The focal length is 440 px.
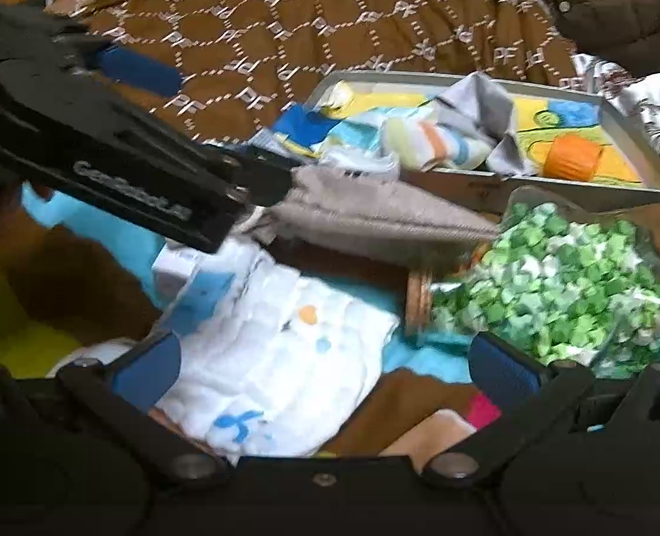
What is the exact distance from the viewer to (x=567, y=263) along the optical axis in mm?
277

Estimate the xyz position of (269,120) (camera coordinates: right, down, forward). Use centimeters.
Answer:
(-7.9, -18.9, 54.3)

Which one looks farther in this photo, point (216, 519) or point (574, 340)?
point (574, 340)

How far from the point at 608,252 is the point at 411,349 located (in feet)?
0.518

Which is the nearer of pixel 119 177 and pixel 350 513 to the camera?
pixel 350 513

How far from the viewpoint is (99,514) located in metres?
0.045

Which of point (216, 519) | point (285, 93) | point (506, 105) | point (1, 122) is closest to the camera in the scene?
point (216, 519)

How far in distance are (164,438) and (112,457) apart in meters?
0.011

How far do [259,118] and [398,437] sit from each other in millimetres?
440

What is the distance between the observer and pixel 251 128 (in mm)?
513

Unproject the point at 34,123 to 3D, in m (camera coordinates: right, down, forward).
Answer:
(-0.090, -0.043, 0.107)

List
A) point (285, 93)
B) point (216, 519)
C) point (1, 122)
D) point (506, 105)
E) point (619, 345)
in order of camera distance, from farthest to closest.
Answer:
1. point (285, 93)
2. point (506, 105)
3. point (619, 345)
4. point (1, 122)
5. point (216, 519)

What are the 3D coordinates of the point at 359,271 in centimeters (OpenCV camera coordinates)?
(2.1, 0.3, 31.9)

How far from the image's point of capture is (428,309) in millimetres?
285

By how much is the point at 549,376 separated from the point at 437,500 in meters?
0.047

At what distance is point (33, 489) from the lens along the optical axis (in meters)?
0.047

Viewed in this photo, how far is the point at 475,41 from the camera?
24.14 inches

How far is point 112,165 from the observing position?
128mm

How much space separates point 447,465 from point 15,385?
0.085 m

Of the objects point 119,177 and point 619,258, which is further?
point 619,258

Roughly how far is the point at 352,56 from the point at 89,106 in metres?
0.566

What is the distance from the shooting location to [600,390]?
0.256ft

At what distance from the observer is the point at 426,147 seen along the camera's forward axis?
37.3 centimetres
